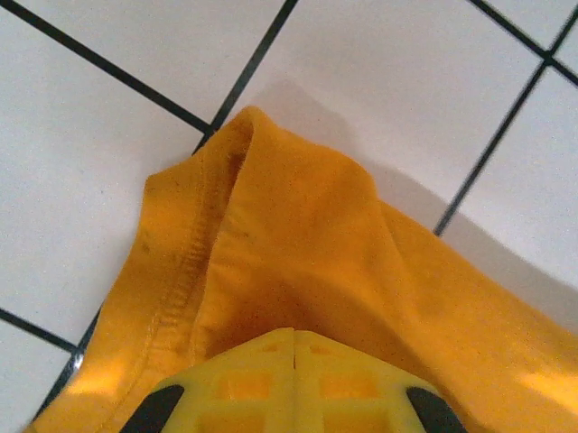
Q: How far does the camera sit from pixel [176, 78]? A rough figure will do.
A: 13 cm
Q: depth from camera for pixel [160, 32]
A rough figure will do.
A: 13 cm
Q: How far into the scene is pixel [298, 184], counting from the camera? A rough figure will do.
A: 12 cm
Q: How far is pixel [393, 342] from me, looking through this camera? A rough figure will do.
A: 12 cm
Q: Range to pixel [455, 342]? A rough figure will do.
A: 13 cm
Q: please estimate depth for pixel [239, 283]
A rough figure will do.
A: 12 cm
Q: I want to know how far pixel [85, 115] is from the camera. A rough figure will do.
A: 13 cm
